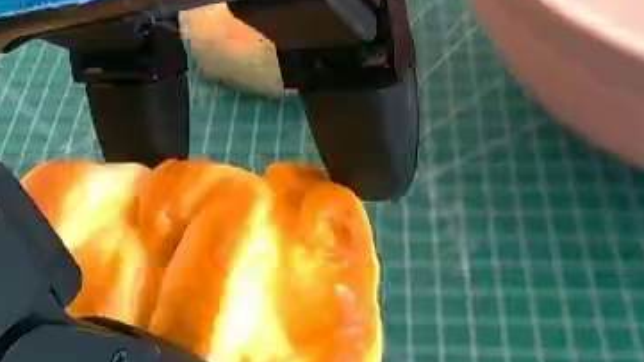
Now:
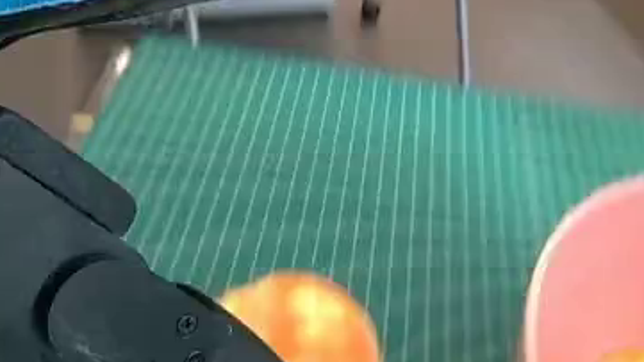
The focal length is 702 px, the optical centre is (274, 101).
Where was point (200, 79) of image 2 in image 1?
out of view
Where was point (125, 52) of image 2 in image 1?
out of view
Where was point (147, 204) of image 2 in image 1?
out of view
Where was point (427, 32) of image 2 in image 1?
out of view
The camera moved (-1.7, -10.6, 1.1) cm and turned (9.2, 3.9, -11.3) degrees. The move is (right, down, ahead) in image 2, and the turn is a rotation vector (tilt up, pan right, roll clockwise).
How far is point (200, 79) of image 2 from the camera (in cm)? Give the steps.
Same point in image 1: out of view, so can't triangulate
Estimated depth ≈ 45.6 cm
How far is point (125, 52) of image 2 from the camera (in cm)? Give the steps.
Same point in image 1: out of view, so can't triangulate
Estimated depth ≈ 47.5 cm
